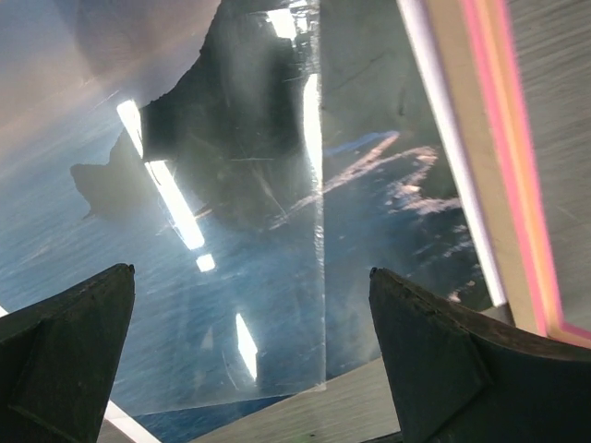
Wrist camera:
1. Give me the range from the camera to pixel 538,25. Round it. Answer in a sentence.
The photo places pixel 538,25 at a depth of 20 cm.
2. Guess how far pixel 288,278 is from the lens. Round it. Answer in a sentence.
In camera coordinates, pixel 288,278 has a depth of 25 cm.
3. distance camera pixel 50,420
Round it. Answer in a sentence.
Seen from the camera, pixel 50,420 lies at a depth of 8 cm.
4. What's the distance to pixel 420,57 from the camera position? Round it. Answer in a sentence.
Pixel 420,57 is at a depth of 20 cm.
5. Pixel 42,353 and pixel 19,105: how much farther off is the second one? Round it. Answer in a sentence.
Pixel 19,105 is farther from the camera than pixel 42,353 by 9 cm.
6. What is the Euclidean distance between pixel 420,57 and pixel 42,353? Round it. Answer in a sentence.
The distance separating pixel 420,57 and pixel 42,353 is roughly 20 cm.
7. Estimate how far pixel 538,25 lies from pixel 19,105 in the physical scene. Round it. Answer in a sentence.
The straight-line distance between pixel 19,105 and pixel 538,25 is 25 cm.
8. Estimate the real-world distance between pixel 288,278 and pixel 1,159. Round it. Answer in a sentence.
In the real scene, pixel 288,278 and pixel 1,159 are separated by 17 cm, point to point.
